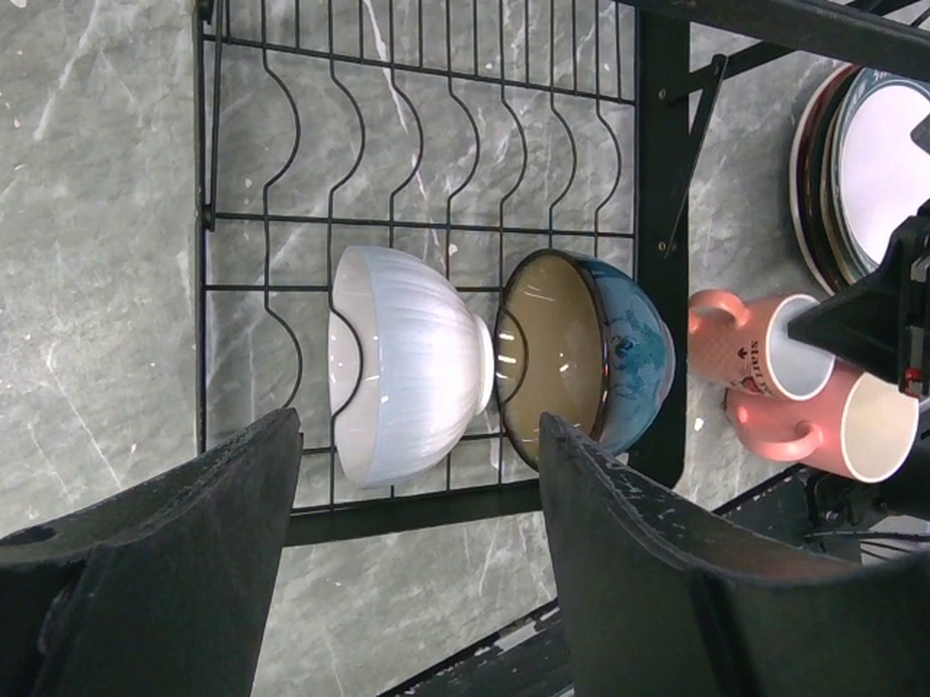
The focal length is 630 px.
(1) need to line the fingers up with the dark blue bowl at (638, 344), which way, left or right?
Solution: right
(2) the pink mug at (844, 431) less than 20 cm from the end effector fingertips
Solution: no
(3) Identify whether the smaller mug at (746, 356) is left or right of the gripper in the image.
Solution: right
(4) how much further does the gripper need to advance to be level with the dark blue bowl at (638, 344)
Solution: 11 cm
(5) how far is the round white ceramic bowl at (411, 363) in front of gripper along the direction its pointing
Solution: 8 cm
